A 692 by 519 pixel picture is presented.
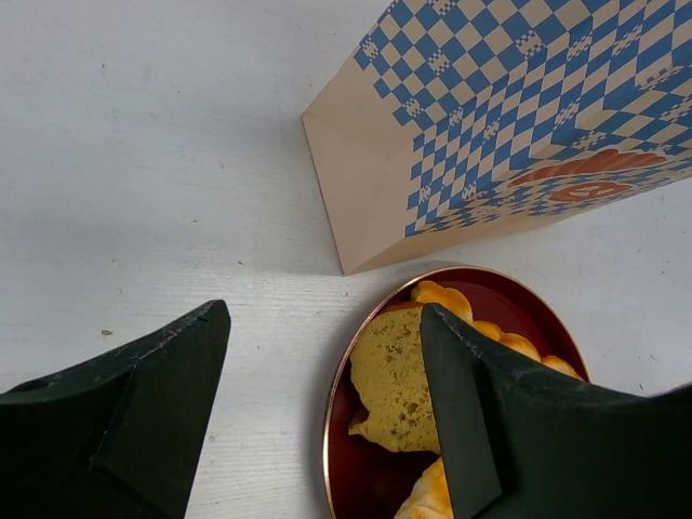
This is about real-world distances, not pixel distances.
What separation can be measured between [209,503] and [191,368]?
9.33 inches

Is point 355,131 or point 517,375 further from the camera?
point 355,131

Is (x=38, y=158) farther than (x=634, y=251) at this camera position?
No

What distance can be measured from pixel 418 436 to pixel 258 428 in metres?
0.120

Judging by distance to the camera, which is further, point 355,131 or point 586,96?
point 355,131

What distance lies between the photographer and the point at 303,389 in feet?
1.106

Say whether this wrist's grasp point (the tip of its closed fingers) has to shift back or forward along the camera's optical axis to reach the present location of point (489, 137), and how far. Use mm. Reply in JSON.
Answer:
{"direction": "forward", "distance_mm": 65}

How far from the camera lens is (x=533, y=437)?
0.064 metres

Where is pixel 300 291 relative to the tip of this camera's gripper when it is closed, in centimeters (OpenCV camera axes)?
(-2.6, 0.6, 20.1)

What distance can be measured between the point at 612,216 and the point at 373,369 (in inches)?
16.39

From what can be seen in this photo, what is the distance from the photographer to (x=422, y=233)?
11.04 inches

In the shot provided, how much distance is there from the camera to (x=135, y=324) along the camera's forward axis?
296 millimetres

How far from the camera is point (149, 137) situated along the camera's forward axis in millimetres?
322

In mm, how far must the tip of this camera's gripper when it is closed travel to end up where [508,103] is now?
142

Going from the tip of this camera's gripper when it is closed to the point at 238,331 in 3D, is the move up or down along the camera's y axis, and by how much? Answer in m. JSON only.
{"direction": "down", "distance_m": 0.035}

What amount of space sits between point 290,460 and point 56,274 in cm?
21.3

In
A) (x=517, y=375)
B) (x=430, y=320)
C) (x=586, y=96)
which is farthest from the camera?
(x=586, y=96)

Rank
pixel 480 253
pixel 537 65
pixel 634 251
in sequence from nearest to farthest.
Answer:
pixel 537 65
pixel 480 253
pixel 634 251

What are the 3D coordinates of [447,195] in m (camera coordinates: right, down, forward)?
(0.062, -0.039, 0.242)

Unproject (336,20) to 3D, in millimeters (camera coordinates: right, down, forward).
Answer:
(-1, -240, 415)

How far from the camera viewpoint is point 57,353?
27.6 cm

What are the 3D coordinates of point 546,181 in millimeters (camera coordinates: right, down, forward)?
(114, -45, 230)

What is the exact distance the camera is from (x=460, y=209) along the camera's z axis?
241 mm

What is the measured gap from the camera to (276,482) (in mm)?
316

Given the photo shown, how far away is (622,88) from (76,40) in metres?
0.354

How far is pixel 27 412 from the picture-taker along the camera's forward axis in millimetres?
54

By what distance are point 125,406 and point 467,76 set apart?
0.749ft
